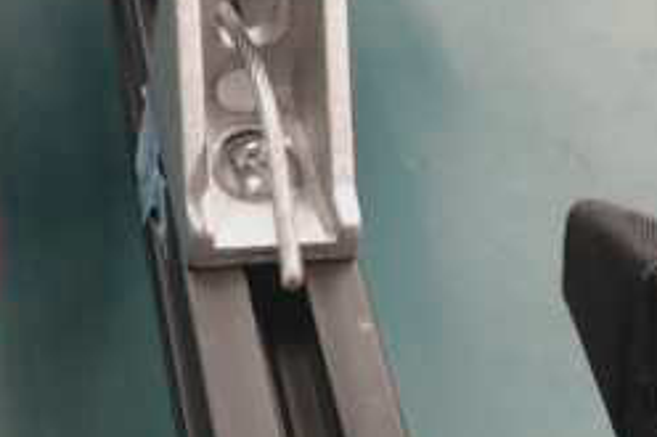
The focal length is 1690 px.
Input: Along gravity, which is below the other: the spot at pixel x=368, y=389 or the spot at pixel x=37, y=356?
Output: spot at pixel x=37, y=356
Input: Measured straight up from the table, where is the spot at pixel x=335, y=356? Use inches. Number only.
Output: 1.4
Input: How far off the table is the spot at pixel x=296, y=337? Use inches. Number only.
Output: 1.3
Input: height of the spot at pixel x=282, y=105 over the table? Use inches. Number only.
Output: 1.7
